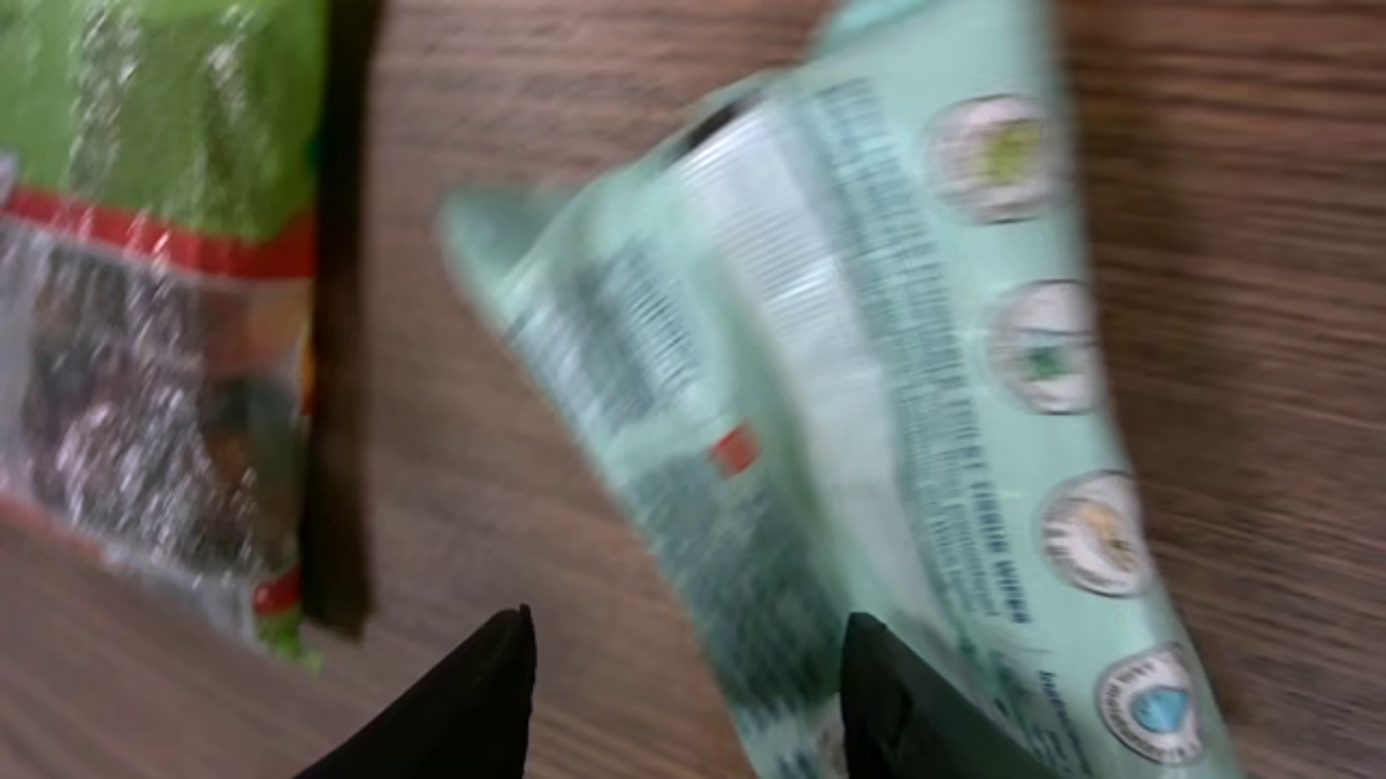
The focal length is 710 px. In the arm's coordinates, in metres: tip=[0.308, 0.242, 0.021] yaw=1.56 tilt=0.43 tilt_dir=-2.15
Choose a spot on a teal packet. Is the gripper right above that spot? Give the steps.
Teal packet: at (772, 446)
Spot straight below the gripper: (753, 550)
Gap right in the image ≈ 0.008 m
Gap up in the image ≈ 0.025 m
Image right, in the arm's axes = (cos(yaw), sin(yaw)) = (cos(1.56), sin(1.56)) = (0.011, 1.000)
Image up, in the arm's axes = (-sin(yaw), cos(yaw)) = (-1.000, 0.011)
Move = gap right × image right + gap up × image up = 0.008 × (0.011, 1.000) + 0.025 × (-1.000, 0.011) = (-0.025, 0.008) m
New position = tip + move = (0.308, 0.242) + (-0.025, 0.008) = (0.283, 0.250) m
Distance to move = √((-0.025)² + 0.008²) = 0.026 m
Lined up (within 0.02 m)? 0.026 ≥ 0.02, so no
